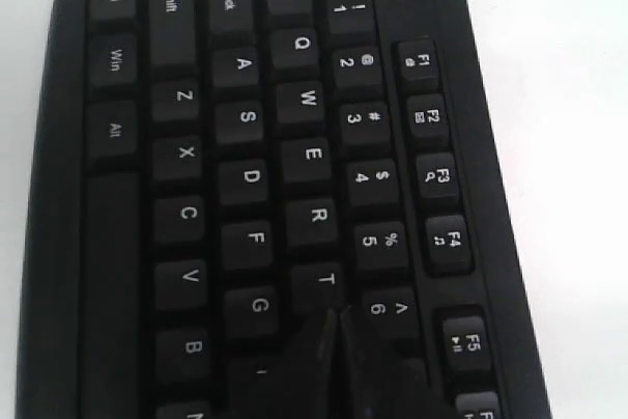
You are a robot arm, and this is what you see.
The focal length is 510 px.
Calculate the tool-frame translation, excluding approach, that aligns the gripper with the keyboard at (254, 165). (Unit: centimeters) left by 2.4 cm / up by 3.8 cm
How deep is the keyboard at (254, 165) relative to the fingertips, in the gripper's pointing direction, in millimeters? 48 mm
